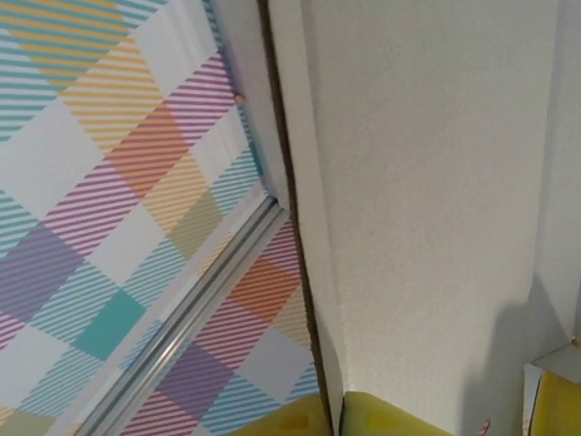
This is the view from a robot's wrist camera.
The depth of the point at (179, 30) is 0.510 meters.
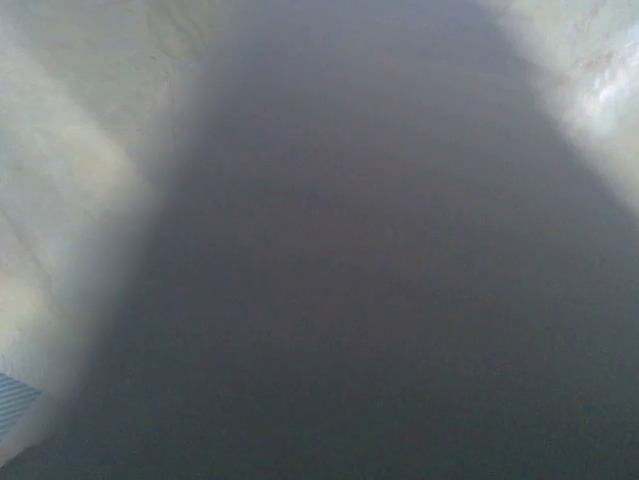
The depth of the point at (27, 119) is 0.188 meters.
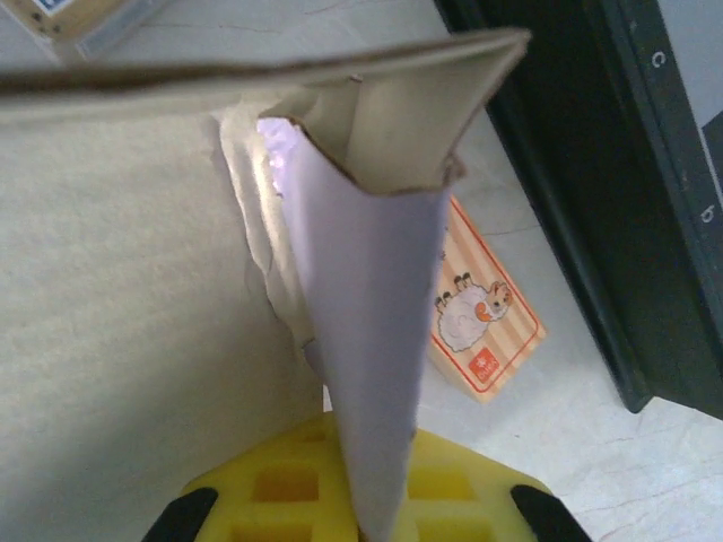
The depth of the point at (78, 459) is 0.099 meters.
